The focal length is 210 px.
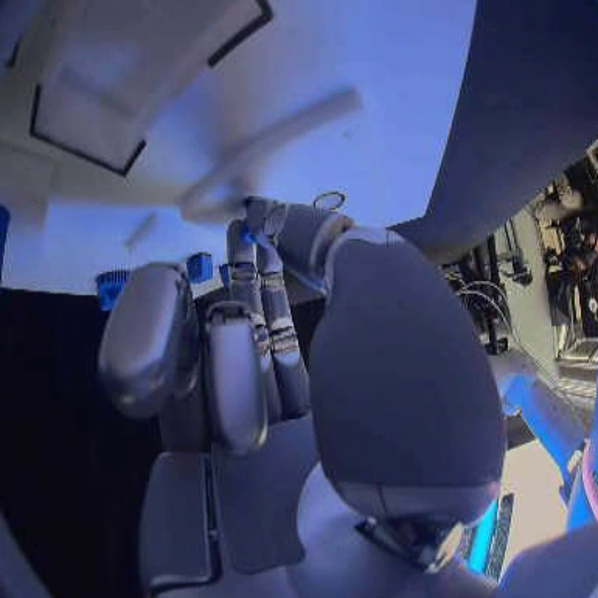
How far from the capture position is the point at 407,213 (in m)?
0.188

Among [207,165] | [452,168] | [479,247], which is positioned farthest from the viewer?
[479,247]

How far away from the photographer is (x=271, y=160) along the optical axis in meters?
0.093

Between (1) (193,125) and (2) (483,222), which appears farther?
(2) (483,222)

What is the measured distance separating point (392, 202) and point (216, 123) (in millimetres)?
148

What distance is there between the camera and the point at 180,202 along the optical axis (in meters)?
0.112

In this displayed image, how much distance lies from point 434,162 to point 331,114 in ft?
0.295

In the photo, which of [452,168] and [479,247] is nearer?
[452,168]

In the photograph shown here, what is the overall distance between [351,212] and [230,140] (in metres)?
0.110

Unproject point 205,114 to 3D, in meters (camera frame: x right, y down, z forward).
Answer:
(-0.038, -0.058, 0.067)

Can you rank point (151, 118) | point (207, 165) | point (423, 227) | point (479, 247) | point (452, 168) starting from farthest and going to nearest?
point (479, 247) > point (423, 227) > point (452, 168) > point (207, 165) > point (151, 118)

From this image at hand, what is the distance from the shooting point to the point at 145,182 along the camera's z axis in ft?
0.286

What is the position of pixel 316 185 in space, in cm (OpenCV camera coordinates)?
(1.0, -5.5, 12.0)

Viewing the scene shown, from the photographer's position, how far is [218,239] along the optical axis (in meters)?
0.158

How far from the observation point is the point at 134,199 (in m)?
0.095

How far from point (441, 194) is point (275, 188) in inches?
6.16

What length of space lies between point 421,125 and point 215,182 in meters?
0.113

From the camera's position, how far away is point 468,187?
14.9cm

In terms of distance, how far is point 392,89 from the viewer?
0.068m

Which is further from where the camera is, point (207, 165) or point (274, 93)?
point (207, 165)

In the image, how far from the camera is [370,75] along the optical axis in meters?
0.062

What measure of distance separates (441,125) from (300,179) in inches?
3.37

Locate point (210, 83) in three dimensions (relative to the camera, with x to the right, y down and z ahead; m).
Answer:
(-0.033, -0.060, 0.056)
